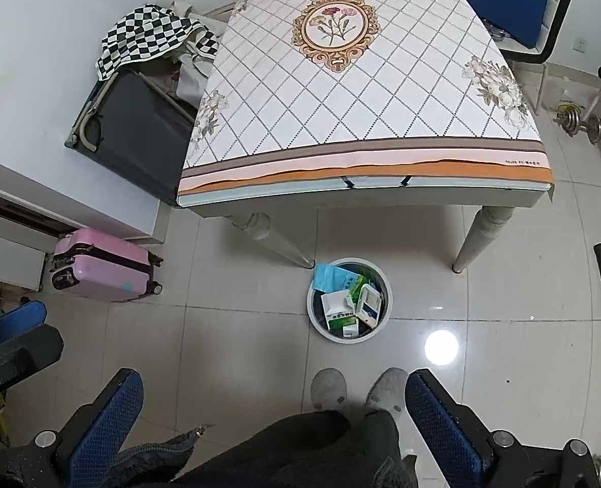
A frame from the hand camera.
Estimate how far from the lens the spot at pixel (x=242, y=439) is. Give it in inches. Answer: The spot at pixel (x=242, y=439) has a depth from the camera of 42.2 in.
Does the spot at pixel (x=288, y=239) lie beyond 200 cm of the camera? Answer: No
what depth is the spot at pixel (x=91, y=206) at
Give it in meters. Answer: In camera coordinates, the spot at pixel (x=91, y=206) has a depth of 1.101 m.
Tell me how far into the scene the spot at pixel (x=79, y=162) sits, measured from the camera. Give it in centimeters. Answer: The spot at pixel (x=79, y=162) is at a depth of 101.6 cm.
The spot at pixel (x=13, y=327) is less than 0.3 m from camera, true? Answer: Yes
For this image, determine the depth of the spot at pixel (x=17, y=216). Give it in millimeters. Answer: The range from the camera to the spot at pixel (x=17, y=216) is 1411 mm.
